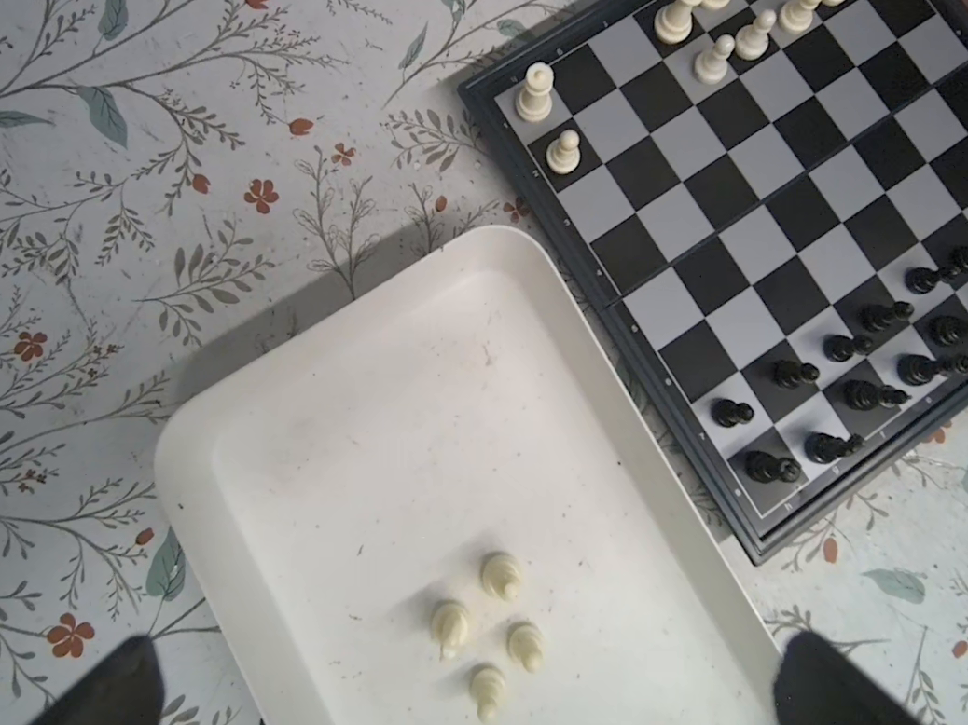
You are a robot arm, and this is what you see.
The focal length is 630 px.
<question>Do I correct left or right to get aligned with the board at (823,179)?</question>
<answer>Right</answer>
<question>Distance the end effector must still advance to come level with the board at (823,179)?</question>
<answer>Roughly 0.237 m</answer>
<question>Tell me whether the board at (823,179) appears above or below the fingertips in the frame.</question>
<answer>Above</answer>
